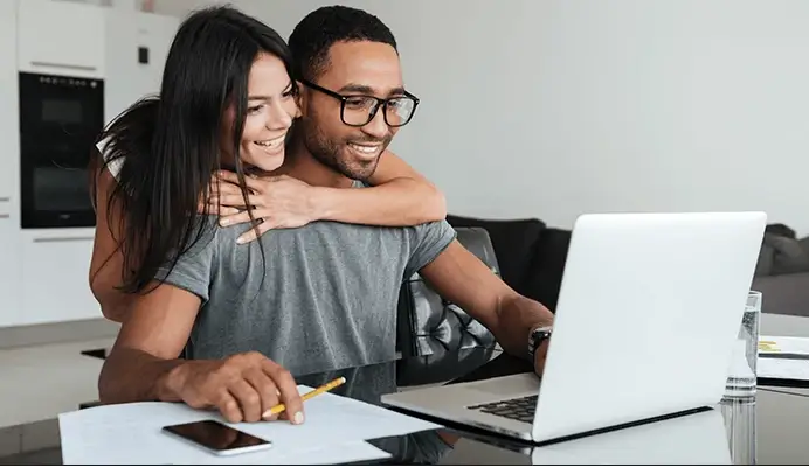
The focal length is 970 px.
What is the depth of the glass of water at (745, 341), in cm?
134.0
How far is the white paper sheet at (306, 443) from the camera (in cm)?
100.7
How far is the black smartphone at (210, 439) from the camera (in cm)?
96.5
